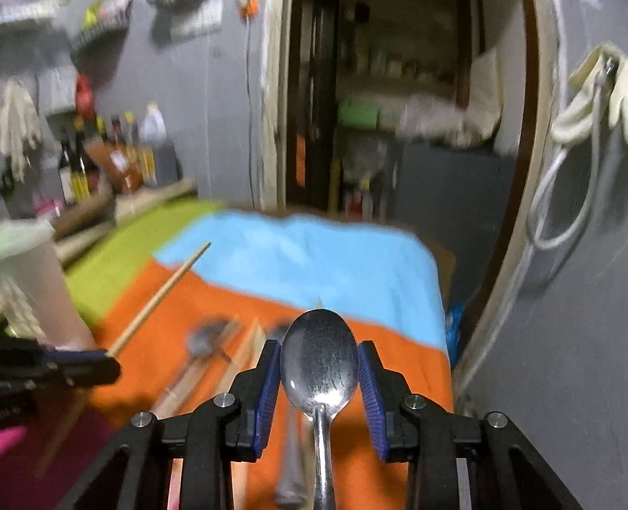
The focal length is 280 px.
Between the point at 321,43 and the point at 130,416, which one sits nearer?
the point at 130,416

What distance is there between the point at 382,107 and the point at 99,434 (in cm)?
199.4

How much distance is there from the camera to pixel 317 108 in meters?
1.27

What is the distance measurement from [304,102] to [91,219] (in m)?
1.16

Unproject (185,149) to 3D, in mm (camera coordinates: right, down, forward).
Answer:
(-369, -311, 711)

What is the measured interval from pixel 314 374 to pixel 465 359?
3.200 ft

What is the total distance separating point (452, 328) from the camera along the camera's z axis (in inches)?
39.96

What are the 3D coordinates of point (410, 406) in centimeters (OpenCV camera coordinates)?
(2.9, 4.5, 7.2)

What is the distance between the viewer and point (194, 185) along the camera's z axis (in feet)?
2.46

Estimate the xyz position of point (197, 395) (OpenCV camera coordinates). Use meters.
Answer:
(-0.087, 0.103, 0.176)

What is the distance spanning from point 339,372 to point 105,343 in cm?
24.2

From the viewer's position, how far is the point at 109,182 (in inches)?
24.49

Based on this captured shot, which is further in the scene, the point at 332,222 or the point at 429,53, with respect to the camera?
the point at 429,53

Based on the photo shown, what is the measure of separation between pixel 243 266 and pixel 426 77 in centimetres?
184.3

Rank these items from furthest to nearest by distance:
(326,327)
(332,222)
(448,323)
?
(448,323)
(332,222)
(326,327)

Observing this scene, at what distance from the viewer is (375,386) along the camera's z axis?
0.282 ft

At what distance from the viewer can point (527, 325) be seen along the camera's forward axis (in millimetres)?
650

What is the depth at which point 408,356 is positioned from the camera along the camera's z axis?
21.5 centimetres

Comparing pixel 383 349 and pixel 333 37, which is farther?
pixel 333 37

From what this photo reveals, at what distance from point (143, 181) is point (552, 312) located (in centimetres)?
121.3

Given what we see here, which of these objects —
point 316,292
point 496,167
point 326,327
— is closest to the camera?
point 326,327

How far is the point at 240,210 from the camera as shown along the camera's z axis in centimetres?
48.2

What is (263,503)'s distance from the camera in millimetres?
110
